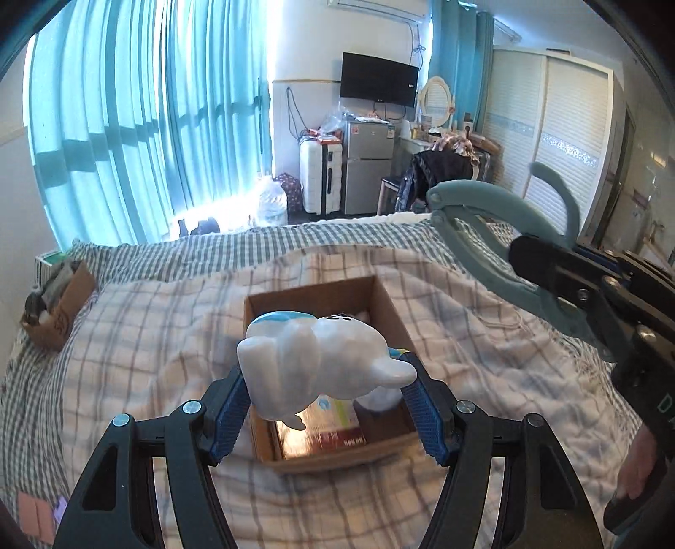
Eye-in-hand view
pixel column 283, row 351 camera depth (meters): 0.09
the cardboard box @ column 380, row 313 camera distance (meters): 0.36
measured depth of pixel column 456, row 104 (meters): 1.91
